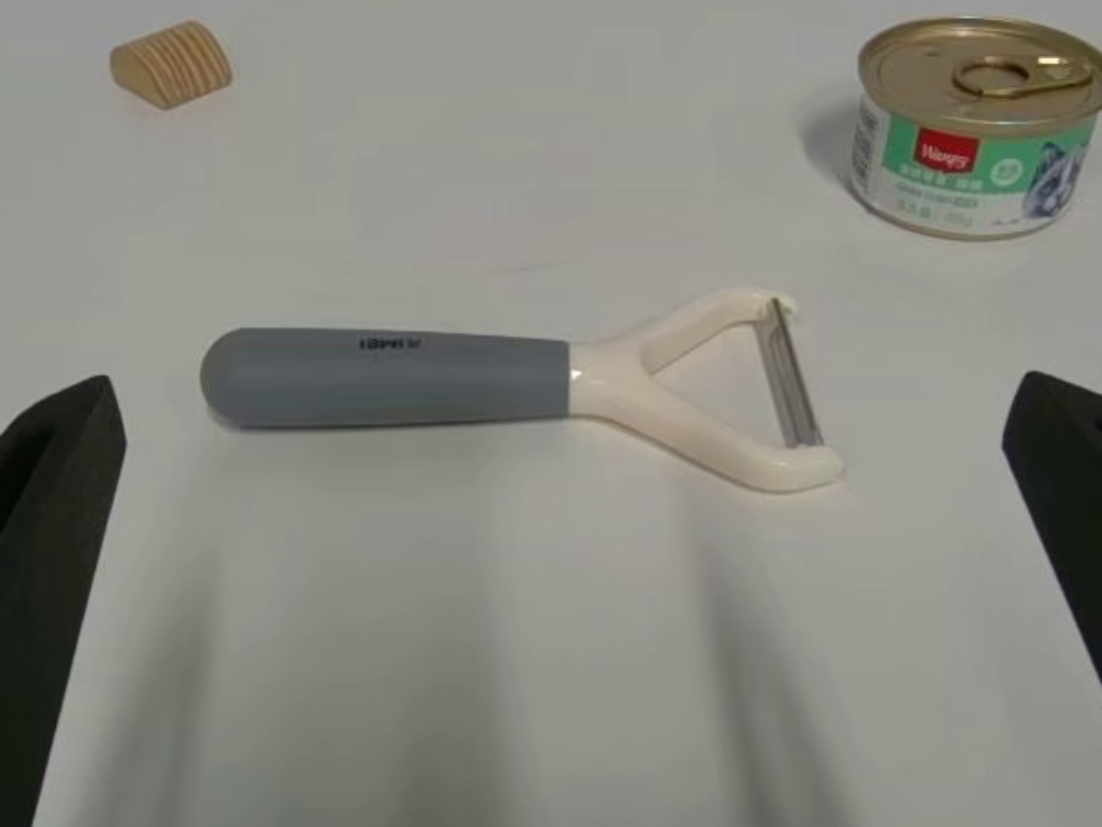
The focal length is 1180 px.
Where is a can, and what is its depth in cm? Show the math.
Location: (988, 88)
Opposite edges: (860, 121), (1089, 135)
Size in the image = sqrt((1089 - 860)^2 + (135 - 121)^2) = 229 px
Real size: about 5.7 cm
Depth = focal length * real size / size in the image = 1180 * 5.7 / 229 = 29.4 cm
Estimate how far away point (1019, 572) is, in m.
0.23
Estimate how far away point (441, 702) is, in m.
0.22
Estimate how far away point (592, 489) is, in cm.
25.8
